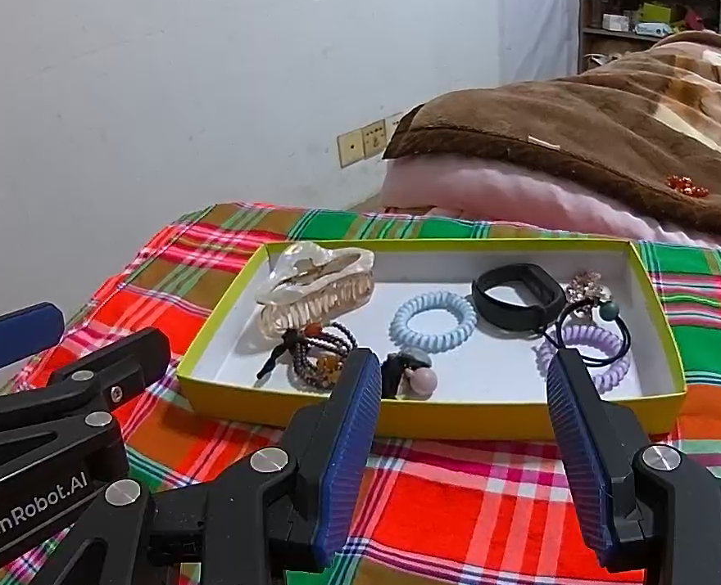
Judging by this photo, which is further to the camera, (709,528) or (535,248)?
(535,248)

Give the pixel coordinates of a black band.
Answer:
[517, 296]

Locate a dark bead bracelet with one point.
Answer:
(317, 350)

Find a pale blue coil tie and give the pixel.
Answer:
(433, 323)

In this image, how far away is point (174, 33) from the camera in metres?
0.900

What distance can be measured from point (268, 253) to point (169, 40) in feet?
2.517

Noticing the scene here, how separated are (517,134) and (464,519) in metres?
0.462

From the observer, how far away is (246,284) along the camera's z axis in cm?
36.7

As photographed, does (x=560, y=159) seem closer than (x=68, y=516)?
No

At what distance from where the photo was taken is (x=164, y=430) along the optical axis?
0.947ft

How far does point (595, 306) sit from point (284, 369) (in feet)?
0.656

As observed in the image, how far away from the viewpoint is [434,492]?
231mm

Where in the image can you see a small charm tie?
(410, 373)

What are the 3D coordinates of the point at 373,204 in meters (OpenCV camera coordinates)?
(0.035, -0.257, 1.477)

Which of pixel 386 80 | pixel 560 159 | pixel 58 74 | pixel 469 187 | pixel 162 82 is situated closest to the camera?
pixel 560 159

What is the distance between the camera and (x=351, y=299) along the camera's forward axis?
351mm

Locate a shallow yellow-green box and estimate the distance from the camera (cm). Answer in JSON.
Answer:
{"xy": [433, 415], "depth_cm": 24.1}

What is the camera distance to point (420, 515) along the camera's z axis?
222 millimetres

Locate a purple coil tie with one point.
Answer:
(598, 353)

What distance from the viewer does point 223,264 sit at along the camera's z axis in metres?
0.431

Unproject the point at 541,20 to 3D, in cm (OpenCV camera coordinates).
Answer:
(71.0, -112.1, 175.8)

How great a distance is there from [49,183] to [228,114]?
1.426 feet

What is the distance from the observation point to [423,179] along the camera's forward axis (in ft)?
2.012
